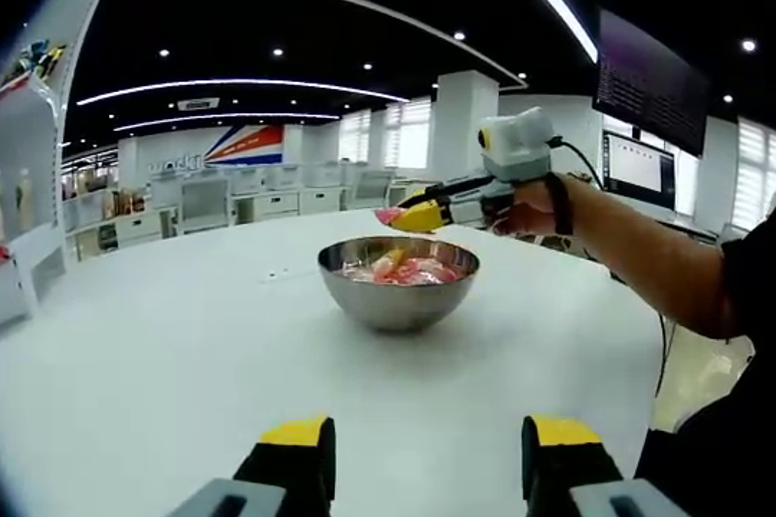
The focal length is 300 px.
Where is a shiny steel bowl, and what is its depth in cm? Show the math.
Position in the image: (385, 306)
Endpoints: (326, 284), (470, 284)
Size in pixels = 470 − 326 = 144 px
Real size ≈ 15.3 cm
Depth = focal length × real size / size in pixels = 300 × 15.3 / 144 = 31.9 cm
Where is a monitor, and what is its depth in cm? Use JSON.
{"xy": [638, 170], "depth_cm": 81.6}
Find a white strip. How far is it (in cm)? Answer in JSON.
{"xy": [216, 115], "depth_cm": 476.1}
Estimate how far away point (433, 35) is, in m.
2.982
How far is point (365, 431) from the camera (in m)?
0.220
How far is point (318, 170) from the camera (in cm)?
240.8
